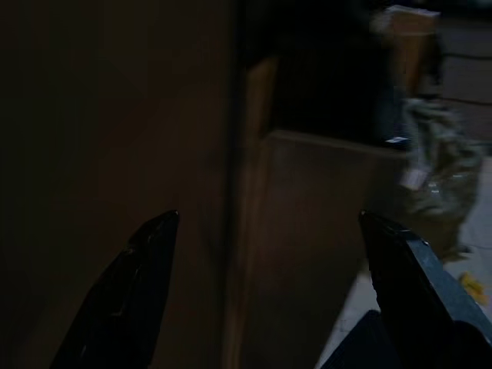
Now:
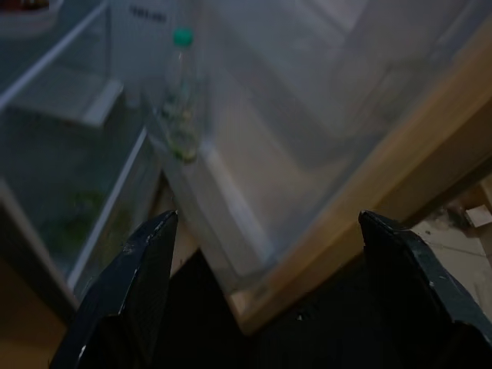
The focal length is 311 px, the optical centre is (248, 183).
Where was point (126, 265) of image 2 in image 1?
on the gripper
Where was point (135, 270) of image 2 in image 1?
on the gripper
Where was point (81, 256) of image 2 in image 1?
out of view
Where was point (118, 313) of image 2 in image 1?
on the gripper
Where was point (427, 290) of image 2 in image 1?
on the gripper
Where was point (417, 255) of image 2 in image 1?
on the gripper
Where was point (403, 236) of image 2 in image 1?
on the gripper
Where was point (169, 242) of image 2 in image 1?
on the gripper
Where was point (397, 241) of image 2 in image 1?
on the gripper
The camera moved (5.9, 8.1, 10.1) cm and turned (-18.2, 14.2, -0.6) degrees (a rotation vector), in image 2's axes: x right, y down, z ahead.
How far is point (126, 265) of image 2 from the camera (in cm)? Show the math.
Match in image 1: it moves with the camera, so can't triangulate
Depth by eye: about 7.5 cm
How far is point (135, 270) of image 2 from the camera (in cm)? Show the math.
Match in image 1: it moves with the camera, so can't triangulate
Depth by eye: about 7.3 cm
